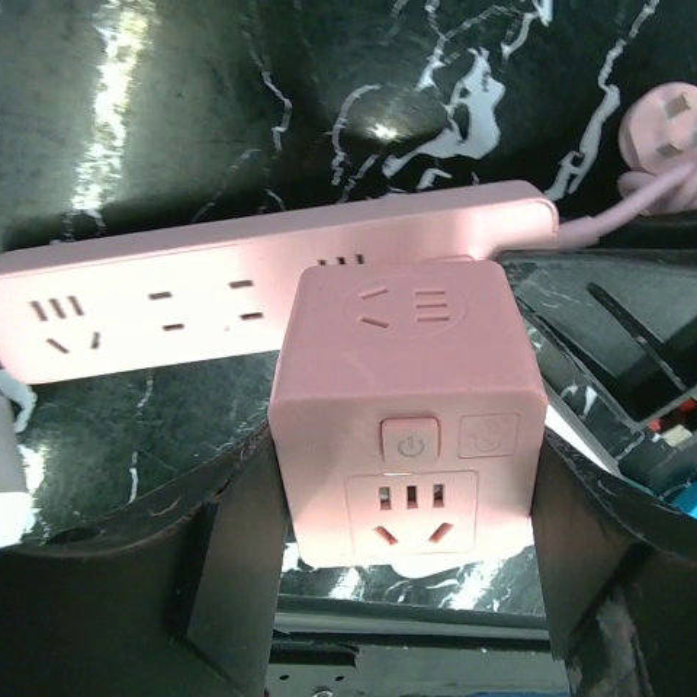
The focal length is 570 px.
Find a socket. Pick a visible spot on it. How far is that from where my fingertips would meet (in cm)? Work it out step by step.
Where the fingertips would meet: pixel (415, 427), depth ≈ 14.9 cm
Socket: pixel (70, 311), depth ≈ 19.1 cm
Ahead = object depth - fingertip depth = 19.1 - 14.9 = 4.2 cm
Right of the fingertips ≈ -11.8 cm
Down from the fingertips ≈ -3.4 cm
Distance = √(ahead² + right² + down²) = √(4.2² + (-11.8)² + (-3.4)²) = 13.0 cm
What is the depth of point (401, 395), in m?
0.115
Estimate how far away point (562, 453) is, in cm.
12.0
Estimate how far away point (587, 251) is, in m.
0.190
